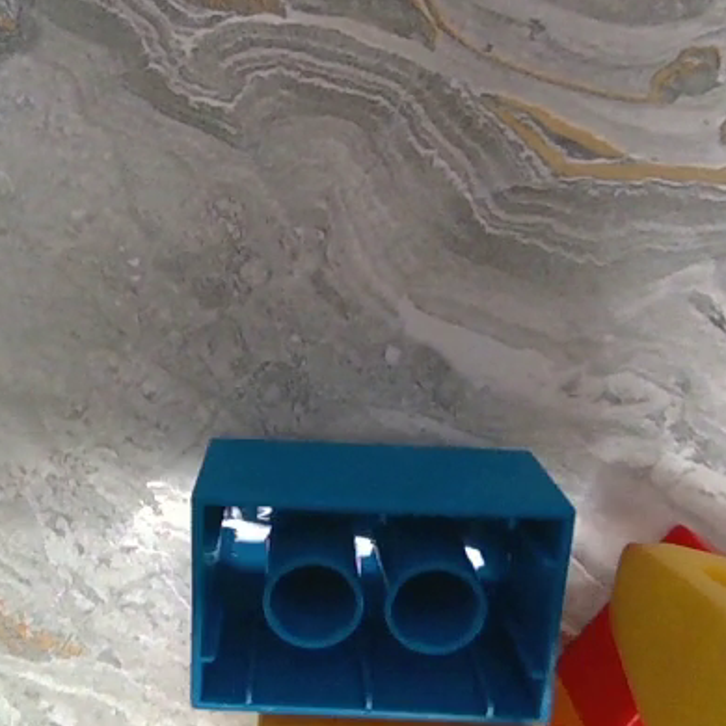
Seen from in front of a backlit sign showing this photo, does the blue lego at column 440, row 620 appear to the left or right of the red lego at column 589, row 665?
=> left
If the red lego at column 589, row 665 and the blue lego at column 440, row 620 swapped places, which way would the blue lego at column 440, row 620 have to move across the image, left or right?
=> right
